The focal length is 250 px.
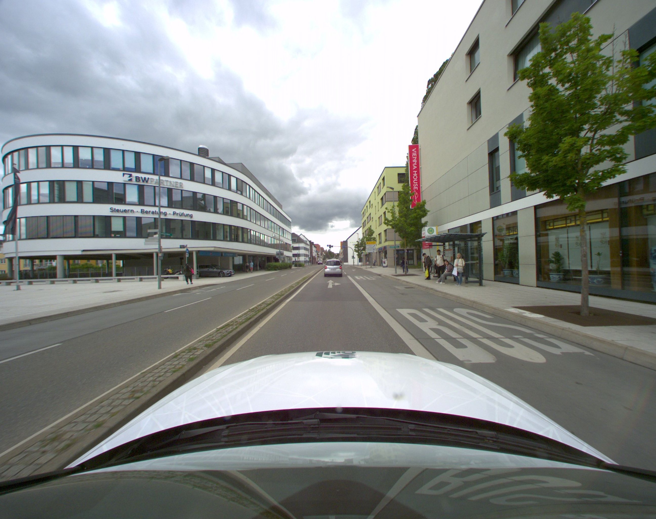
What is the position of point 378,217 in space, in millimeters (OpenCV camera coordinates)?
(8646, -7650, 46396)

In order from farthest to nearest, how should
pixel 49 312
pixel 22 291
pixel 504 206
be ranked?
pixel 22 291 > pixel 504 206 > pixel 49 312

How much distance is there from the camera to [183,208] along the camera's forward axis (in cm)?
3018

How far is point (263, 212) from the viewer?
4823 centimetres

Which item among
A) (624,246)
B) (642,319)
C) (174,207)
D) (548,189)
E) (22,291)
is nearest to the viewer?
(642,319)

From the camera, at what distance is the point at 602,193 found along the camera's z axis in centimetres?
788

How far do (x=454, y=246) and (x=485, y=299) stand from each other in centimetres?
638

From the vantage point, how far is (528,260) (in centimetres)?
1072

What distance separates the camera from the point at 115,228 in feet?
88.6

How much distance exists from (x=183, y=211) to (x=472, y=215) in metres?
31.1

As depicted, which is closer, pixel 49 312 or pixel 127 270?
pixel 49 312

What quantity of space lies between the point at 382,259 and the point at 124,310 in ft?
129

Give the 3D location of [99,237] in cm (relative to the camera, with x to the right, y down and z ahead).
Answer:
(-2520, -222, 2648)

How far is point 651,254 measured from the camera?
6659 mm

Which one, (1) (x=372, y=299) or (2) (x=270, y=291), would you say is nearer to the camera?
(1) (x=372, y=299)

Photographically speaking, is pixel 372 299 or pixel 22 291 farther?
pixel 22 291

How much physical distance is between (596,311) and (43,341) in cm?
1270

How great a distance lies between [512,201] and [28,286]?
119 feet

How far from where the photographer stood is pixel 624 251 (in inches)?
288

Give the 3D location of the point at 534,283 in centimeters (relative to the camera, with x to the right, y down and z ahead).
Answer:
(859, 109, 1042)

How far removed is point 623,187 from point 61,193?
47520 millimetres

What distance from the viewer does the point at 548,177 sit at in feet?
21.5

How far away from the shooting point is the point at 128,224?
102 feet
